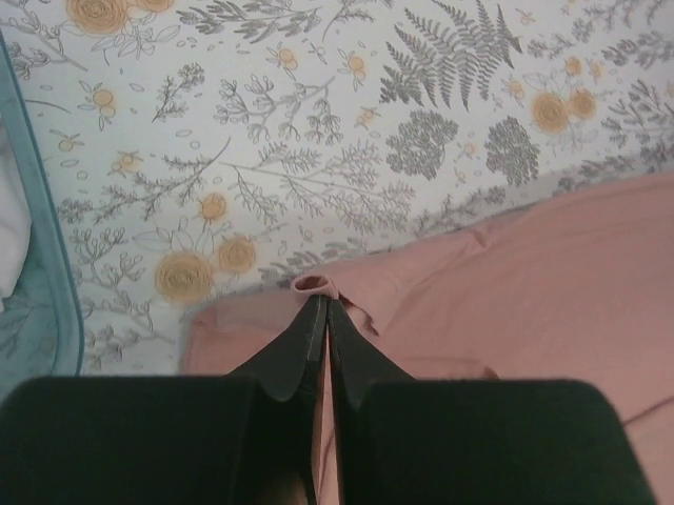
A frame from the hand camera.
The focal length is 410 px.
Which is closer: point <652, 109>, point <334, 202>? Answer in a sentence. The nearer one is point <334, 202>.
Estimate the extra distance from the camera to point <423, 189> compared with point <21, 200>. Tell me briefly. 9.5 cm more distance.
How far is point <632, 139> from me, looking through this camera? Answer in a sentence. That's 41.0 cm.
